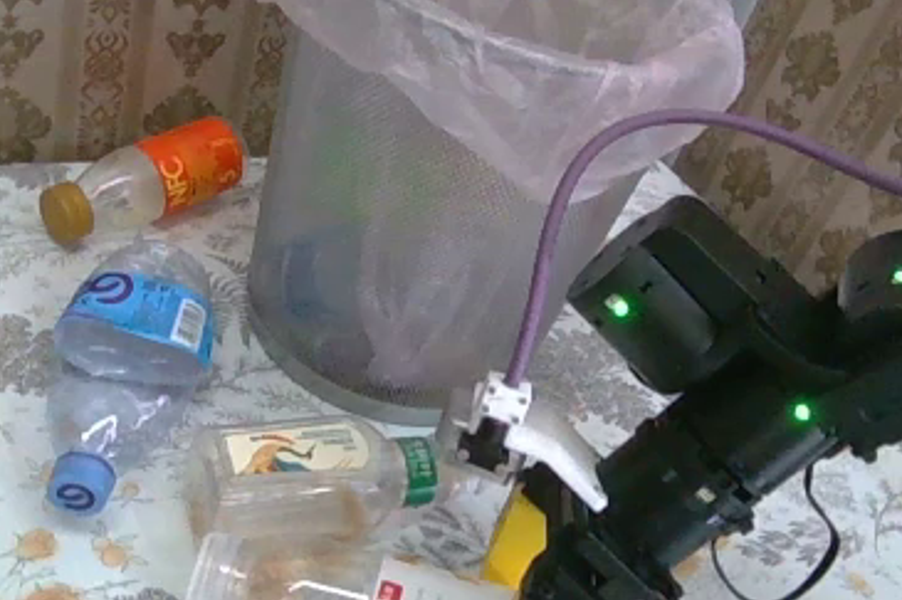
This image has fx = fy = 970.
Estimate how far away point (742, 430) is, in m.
0.393
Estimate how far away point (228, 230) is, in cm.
74.3
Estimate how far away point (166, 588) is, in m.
0.493
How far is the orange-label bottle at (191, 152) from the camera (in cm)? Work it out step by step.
Real size ≈ 5.7 cm
Opposite edges: (182, 127), (209, 199)
Size in pixels = √((209 − 182)² + (199 − 127)²) = 77 px
Depth = focal length × real size / size in pixels = 970 × 5.7 / 77 = 71.8 cm
